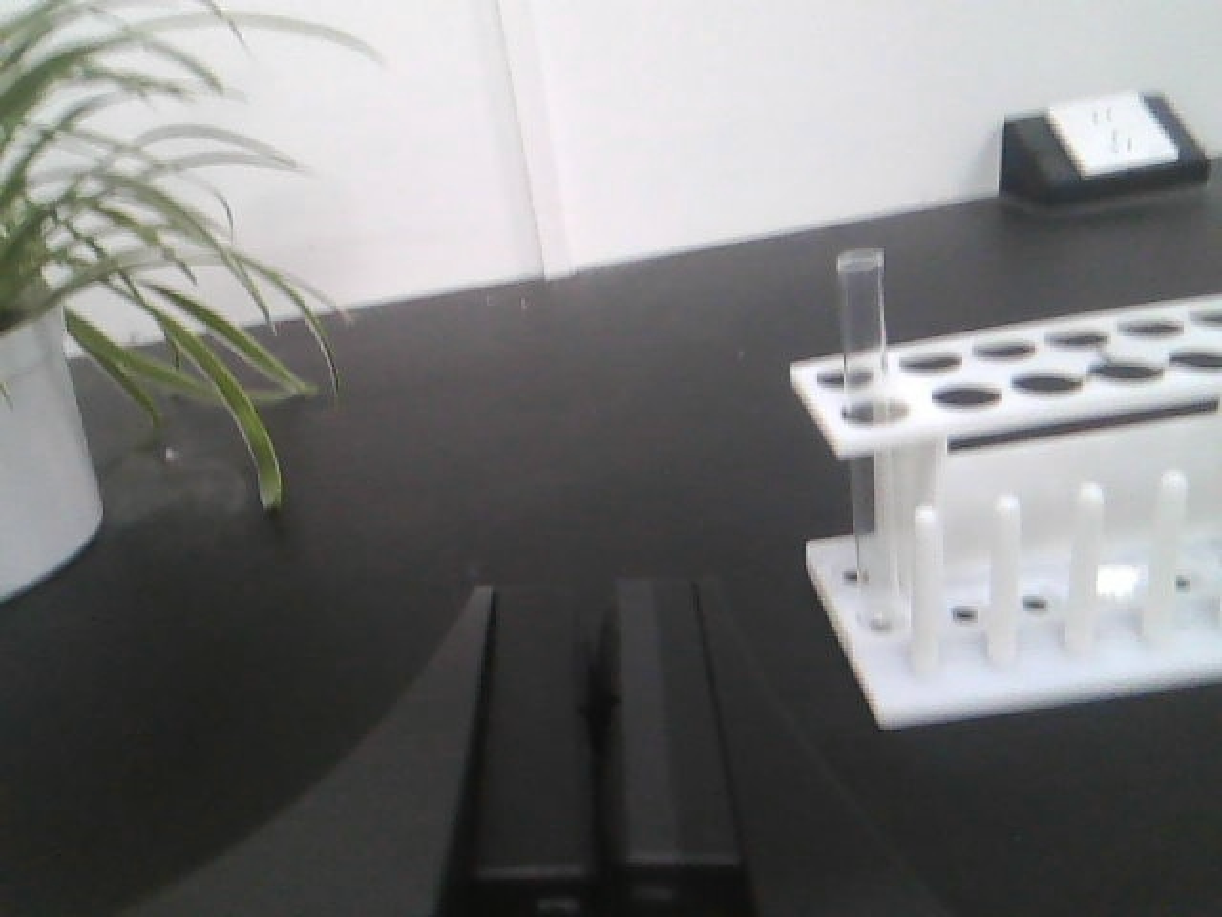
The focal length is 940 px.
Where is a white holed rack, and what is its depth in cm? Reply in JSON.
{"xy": [1045, 453], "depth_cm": 34.8}
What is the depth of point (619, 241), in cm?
89.0
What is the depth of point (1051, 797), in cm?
29.4
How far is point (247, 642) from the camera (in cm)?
42.8
